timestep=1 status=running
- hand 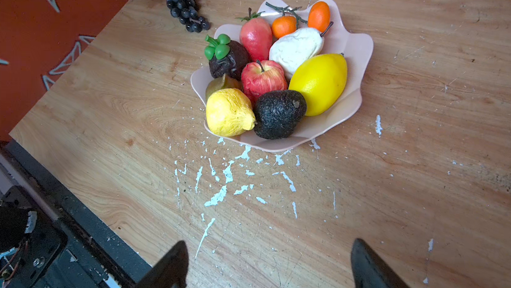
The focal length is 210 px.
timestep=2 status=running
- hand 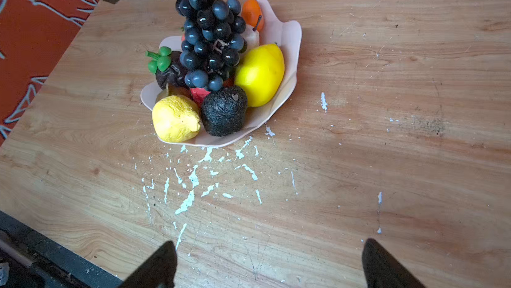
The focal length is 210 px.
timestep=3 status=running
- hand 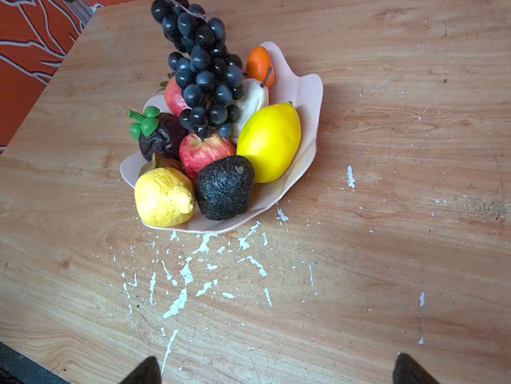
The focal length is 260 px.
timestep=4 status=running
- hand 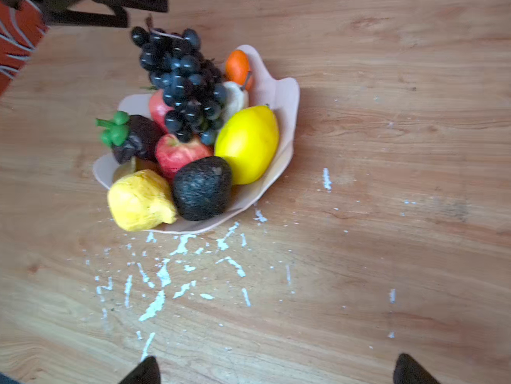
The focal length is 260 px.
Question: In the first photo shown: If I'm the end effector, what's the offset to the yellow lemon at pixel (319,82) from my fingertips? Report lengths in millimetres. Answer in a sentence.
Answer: For the tool tip to get to the yellow lemon at pixel (319,82), move it 63 mm to the right, 23 mm up and 189 mm forward.

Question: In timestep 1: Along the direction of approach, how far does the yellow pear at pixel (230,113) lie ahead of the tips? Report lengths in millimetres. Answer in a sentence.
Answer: The axial distance from the jaws to the yellow pear at pixel (230,113) is 152 mm.

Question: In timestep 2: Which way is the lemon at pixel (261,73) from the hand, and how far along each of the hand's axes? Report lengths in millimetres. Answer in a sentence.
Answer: In gripper coordinates, the offset from the fingertips to the lemon at pixel (261,73) is 8 mm to the left, 29 mm up and 211 mm forward.

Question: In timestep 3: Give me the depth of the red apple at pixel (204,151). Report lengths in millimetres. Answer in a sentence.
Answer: The distance between the lens and the red apple at pixel (204,151) is 284 mm.

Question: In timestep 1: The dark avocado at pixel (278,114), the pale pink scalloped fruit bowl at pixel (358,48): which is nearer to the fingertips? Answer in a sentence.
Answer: If you compare the dark avocado at pixel (278,114) and the pale pink scalloped fruit bowl at pixel (358,48), the one nearest the gripper jaws is the dark avocado.

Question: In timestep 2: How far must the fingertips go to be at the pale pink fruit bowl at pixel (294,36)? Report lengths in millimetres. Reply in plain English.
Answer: Distance from the fingertips to the pale pink fruit bowl at pixel (294,36): 266 mm.

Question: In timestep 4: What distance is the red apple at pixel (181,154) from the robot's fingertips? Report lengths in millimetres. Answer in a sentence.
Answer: The distance separating the red apple at pixel (181,154) from the fingertips is 245 mm.

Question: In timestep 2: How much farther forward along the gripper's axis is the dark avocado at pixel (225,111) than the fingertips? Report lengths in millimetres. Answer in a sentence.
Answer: Counting only the direction the gripper points, the dark avocado at pixel (225,111) is ahead of the jaw tips by 166 mm.

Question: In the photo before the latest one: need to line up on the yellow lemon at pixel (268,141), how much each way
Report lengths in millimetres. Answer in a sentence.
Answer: Before approaching the yellow lemon at pixel (268,141), the arm must first move 6 mm to the left and 33 mm up.

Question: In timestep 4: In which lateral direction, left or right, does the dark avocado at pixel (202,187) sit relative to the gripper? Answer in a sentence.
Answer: With respect to the fingers, the dark avocado at pixel (202,187) is located on the left.

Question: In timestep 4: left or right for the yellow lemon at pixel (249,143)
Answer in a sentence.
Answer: To reach the yellow lemon at pixel (249,143), the hand has to go left.

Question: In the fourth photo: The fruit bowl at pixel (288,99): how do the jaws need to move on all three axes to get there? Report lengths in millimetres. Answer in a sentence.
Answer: In gripper coordinates, the offset from the fingertips to the fruit bowl at pixel (288,99) is 17 mm to the right, 67 mm up and 259 mm forward.

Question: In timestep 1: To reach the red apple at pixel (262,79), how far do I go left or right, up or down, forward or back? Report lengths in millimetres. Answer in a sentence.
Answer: Relative to the gripper's fingertips, the red apple at pixel (262,79) is positioned 6 mm to the left, 21 mm up and 213 mm forward.

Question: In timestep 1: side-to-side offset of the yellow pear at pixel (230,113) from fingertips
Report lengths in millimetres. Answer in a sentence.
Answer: The left-right offset of the yellow pear at pixel (230,113) with respect to the end effector is 42 mm to the left.

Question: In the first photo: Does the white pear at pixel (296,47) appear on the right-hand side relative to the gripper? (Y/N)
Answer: Y

